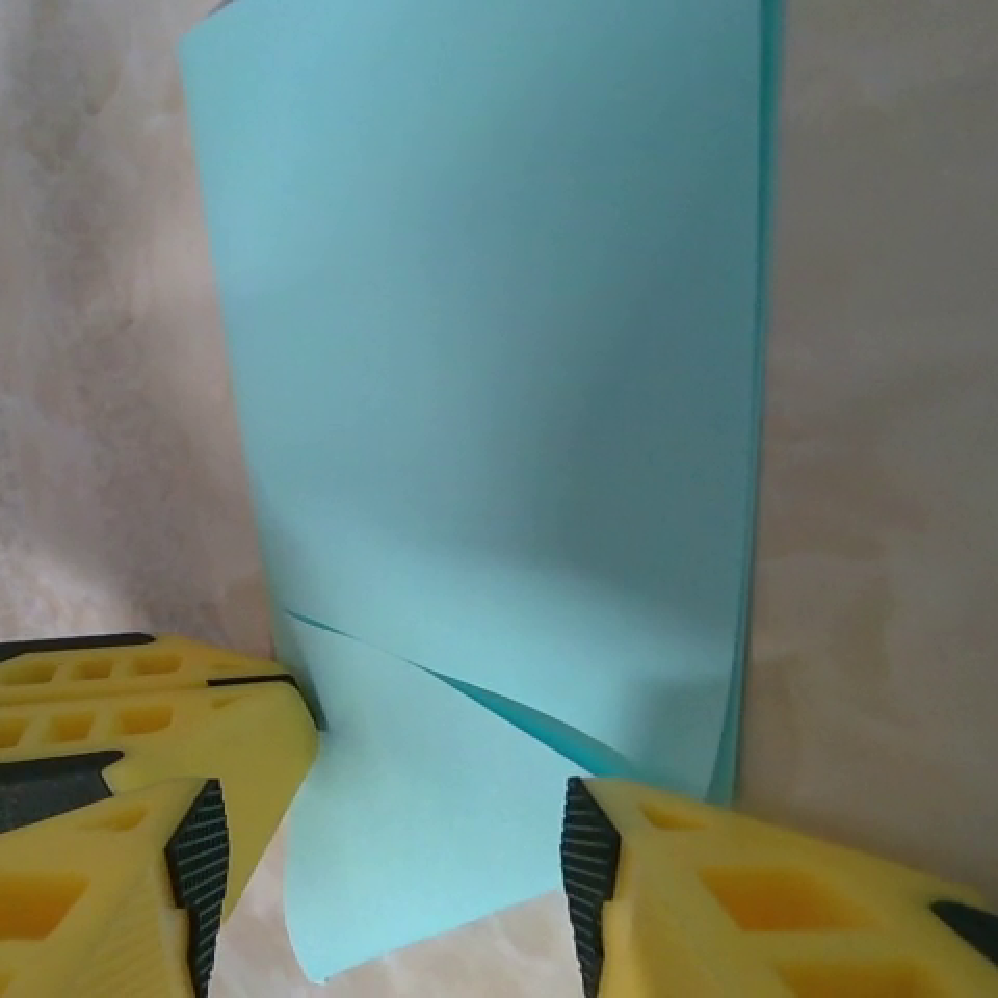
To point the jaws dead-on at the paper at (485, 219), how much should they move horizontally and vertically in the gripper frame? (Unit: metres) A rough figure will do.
Move the gripper 0.01 metres right and 0.06 metres up.
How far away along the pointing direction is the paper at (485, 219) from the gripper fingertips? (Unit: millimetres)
34 millimetres forward.
